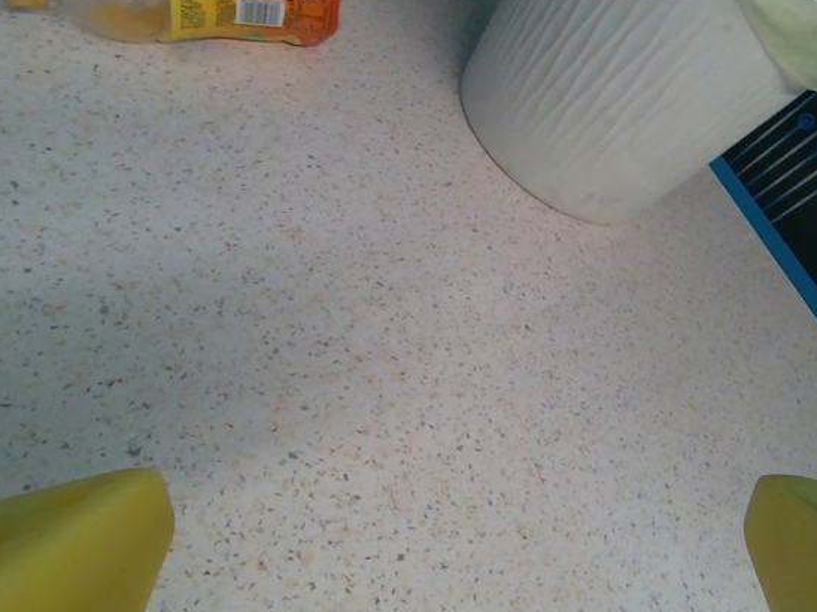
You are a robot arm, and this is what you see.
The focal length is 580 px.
Report the horizontal and vertical correction that brings the gripper in line with the yellowish bag at (807,8). Answer in cm. Correction is 19.0 centimetres to the right and 6.7 centimetres up.
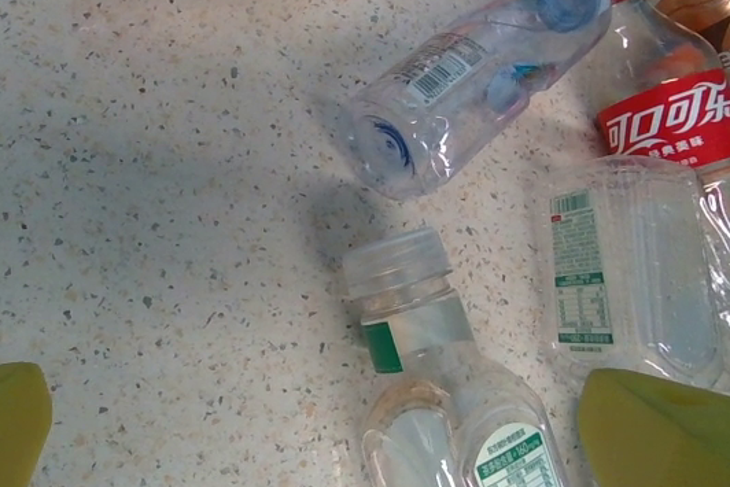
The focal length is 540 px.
Report the horizontal and vertical correction that brings the gripper in line with the green-labelled bottle at (443,417). Answer in cm. Correction is 4.4 centimetres to the right and 7.3 centimetres down.
